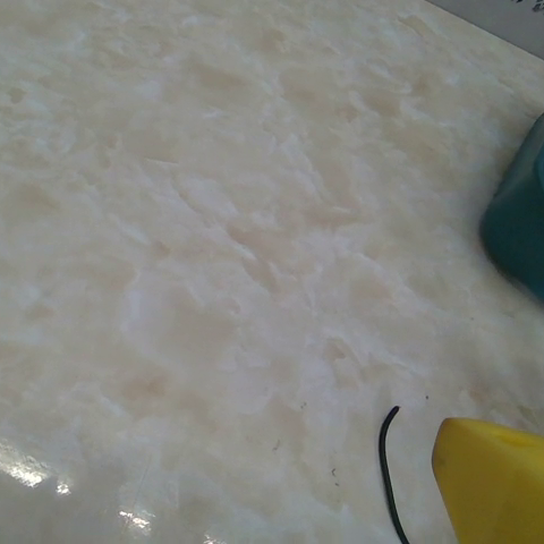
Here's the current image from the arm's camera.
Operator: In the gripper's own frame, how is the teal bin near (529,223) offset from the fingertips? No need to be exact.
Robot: 209 mm to the right, 25 mm down, 208 mm forward
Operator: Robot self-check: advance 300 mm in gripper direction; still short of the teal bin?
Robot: No
